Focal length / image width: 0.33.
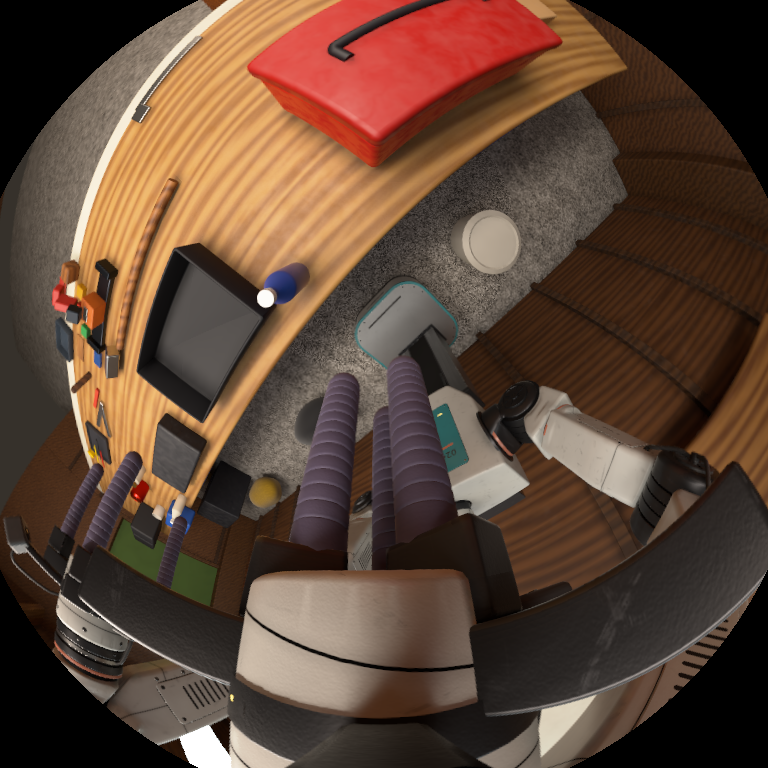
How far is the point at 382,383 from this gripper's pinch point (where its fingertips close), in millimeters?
1755

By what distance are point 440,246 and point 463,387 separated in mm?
963

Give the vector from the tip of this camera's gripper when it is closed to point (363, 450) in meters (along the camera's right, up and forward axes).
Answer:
(-0.165, -0.543, 1.910)

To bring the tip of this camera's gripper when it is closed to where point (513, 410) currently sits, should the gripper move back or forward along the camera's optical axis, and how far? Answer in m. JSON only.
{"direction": "forward", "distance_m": 0.317}

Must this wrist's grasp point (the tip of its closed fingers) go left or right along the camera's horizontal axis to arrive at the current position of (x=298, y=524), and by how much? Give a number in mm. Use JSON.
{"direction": "left", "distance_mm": 21}

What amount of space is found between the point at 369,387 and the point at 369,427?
40.8 cm

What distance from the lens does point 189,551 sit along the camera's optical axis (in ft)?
7.067

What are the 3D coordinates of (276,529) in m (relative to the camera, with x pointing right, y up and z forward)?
(-1.227, -1.660, 2.432)

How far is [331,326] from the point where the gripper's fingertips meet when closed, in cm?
156.5

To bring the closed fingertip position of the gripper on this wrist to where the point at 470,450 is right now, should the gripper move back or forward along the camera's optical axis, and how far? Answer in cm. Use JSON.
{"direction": "forward", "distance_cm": 35.3}

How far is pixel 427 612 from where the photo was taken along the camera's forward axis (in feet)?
0.090

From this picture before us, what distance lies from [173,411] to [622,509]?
5.539 ft

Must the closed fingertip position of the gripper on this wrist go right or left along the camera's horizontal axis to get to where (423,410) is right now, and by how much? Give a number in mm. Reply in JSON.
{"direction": "right", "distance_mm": 17}

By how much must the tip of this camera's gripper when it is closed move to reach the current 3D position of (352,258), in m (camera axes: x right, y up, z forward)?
(-0.072, 0.300, 0.419)

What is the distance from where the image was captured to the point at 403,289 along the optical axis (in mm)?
1267

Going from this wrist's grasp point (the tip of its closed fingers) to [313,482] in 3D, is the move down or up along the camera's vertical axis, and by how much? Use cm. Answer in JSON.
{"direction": "down", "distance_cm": 2.9}

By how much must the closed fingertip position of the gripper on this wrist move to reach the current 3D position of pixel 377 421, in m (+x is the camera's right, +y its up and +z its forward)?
(0.000, -0.018, -0.007)

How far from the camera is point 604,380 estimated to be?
2.723 ft

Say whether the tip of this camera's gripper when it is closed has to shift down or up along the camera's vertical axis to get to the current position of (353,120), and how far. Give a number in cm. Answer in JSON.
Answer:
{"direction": "up", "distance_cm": 38.5}

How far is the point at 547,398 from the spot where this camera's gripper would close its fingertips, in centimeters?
41.1
